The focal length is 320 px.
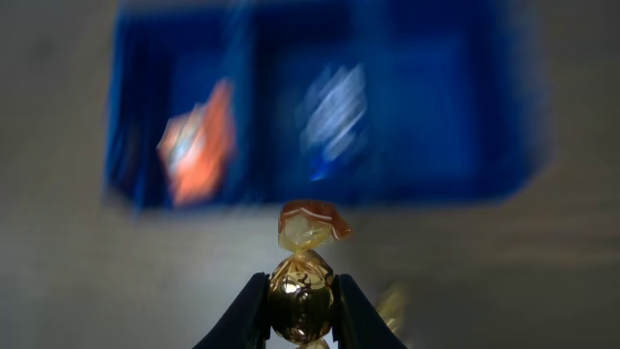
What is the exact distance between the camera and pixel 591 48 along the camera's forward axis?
303 millimetres

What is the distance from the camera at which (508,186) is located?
234 millimetres

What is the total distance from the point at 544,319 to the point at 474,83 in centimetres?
20.5

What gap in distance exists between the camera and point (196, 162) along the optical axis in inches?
10.93

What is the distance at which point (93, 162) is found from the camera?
0.321 m

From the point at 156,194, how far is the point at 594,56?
0.430 m

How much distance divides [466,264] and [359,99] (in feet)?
0.575

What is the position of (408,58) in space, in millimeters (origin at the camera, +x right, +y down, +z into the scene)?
(98, -116, 310)

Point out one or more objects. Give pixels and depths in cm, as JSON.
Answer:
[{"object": "gold-wrapped candy", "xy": [302, 279], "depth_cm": 8.4}, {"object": "blue tray", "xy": [126, 115], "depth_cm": 24.9}]

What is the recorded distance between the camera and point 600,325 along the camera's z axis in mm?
257

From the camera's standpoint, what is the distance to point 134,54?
0.263 metres

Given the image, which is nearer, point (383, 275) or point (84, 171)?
point (383, 275)

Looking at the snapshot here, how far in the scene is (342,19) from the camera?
27.0 centimetres

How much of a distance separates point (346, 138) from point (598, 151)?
22.7 centimetres

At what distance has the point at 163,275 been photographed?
29.3 centimetres

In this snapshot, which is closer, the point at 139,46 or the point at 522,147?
the point at 522,147

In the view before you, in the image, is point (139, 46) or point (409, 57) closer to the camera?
point (139, 46)

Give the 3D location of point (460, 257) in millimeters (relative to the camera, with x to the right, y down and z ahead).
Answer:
(133, 70, 276)
